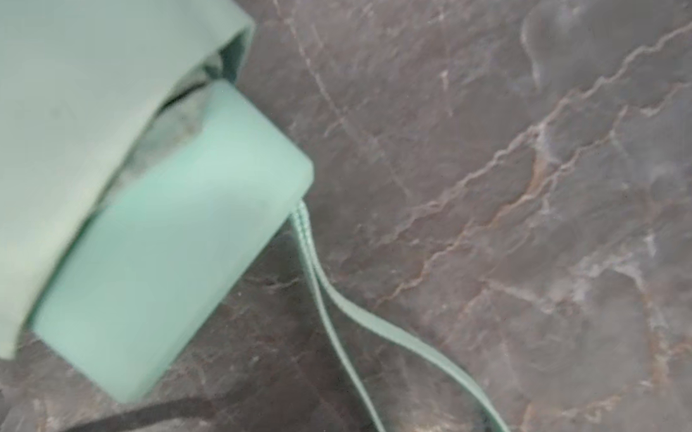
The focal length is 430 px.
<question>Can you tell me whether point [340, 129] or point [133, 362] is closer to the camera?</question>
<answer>Point [133, 362] is nearer the lens.</answer>
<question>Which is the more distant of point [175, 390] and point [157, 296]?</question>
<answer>Looks like point [175, 390].</answer>
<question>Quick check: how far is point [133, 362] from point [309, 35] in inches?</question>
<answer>Roughly 2.8 in in a straight line.</answer>
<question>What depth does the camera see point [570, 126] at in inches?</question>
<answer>Depth: 4.0 in.</answer>
